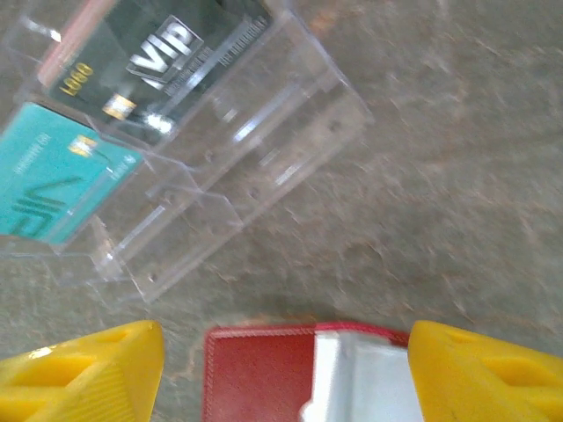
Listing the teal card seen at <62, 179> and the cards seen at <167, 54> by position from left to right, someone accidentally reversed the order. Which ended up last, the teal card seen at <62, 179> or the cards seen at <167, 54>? The teal card.
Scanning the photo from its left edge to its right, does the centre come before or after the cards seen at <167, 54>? After.
